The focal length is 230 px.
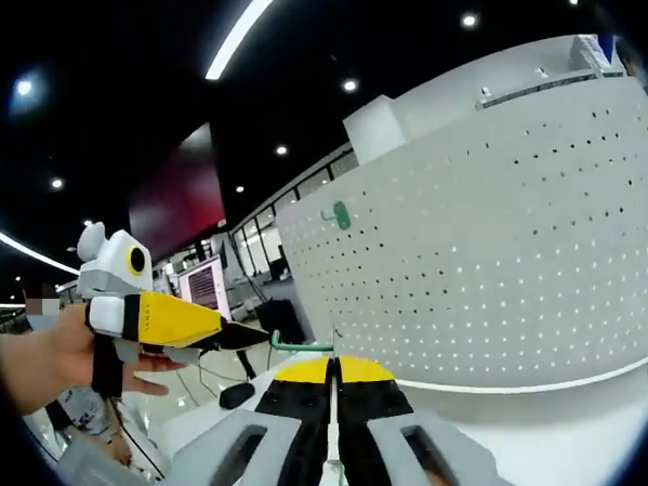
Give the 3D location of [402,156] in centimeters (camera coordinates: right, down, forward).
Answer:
(9.7, -10.9, 25.8)

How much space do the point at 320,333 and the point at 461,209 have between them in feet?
1.260

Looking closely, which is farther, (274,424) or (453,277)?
(453,277)

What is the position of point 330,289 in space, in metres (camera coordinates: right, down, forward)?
(0.012, 0.086, 0.416)

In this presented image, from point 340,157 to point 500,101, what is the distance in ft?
9.626

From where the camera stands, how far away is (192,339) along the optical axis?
0.090 metres

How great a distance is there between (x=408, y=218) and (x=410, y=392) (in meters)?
0.288

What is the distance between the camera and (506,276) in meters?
0.195

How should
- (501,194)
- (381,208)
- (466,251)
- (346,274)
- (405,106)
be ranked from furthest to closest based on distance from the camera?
(405,106) → (346,274) → (381,208) → (466,251) → (501,194)

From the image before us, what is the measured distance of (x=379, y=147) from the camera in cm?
253.5

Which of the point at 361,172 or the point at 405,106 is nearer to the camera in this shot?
the point at 361,172

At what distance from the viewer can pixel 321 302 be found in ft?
1.456

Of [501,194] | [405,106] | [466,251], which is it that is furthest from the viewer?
[405,106]

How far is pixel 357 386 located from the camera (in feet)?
0.238

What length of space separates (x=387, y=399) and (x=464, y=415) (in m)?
0.288

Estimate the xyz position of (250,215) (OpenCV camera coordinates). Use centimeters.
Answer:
(-194.0, -71.9, 579.5)

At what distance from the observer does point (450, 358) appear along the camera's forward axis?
264mm

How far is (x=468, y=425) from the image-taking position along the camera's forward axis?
180mm

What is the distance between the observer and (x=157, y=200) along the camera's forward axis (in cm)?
67.6

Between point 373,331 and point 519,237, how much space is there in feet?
0.894

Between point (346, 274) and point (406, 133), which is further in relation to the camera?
point (406, 133)

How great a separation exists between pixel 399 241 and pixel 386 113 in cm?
264.7

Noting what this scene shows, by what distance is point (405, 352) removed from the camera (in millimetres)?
322
